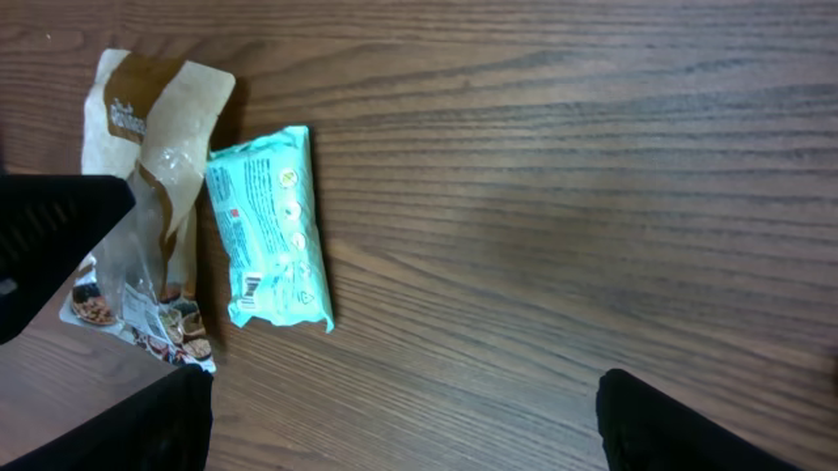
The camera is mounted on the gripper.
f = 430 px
In the actual world, the brown Pantree pouch seen at (155, 102) is how far from the green packet seen at (259, 182)?
Answer:
0.089m
So how long's the green packet?
Answer:
0.121m
